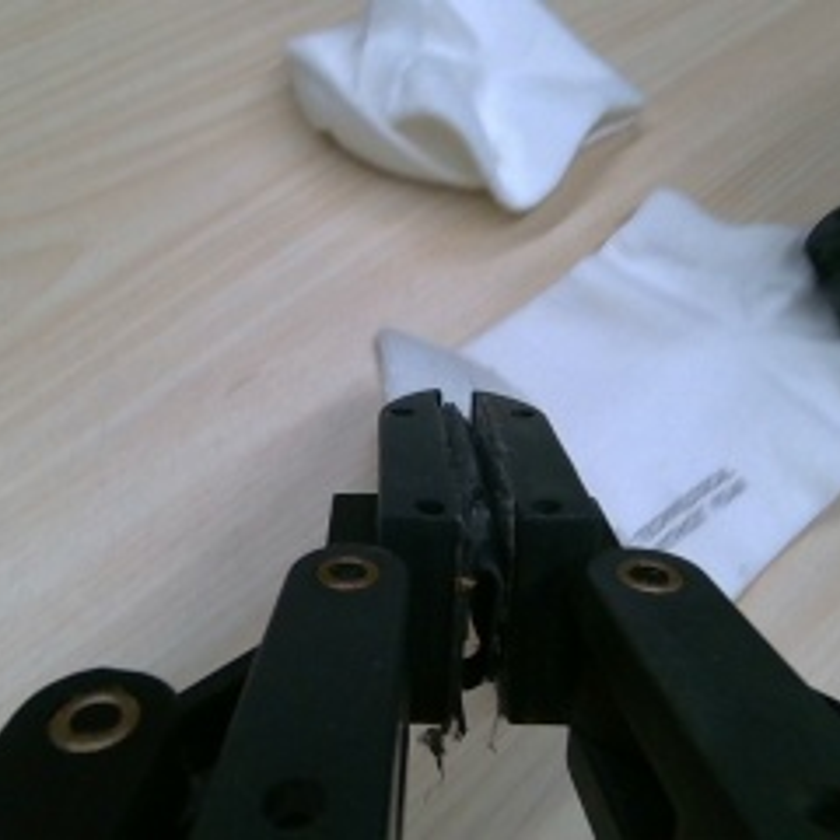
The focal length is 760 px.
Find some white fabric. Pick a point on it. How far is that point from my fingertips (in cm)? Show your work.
Where the fingertips would meet: pixel (457, 470), depth ≈ 11.4 cm
White fabric: pixel (456, 89), depth ≈ 20.5 cm
Ahead = object depth - fingertip depth = 20.5 - 11.4 = 9.1 cm
Right of the fingertips ≈ 0.8 cm
Down from the fingertips ≈ -9.7 cm
Distance = √(ahead² + right² + down²) = √(9.1² + 0.8² + (-9.7)²) = 13.3 cm
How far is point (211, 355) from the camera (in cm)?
17.9
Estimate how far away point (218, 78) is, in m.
0.229
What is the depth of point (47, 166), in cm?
20.6
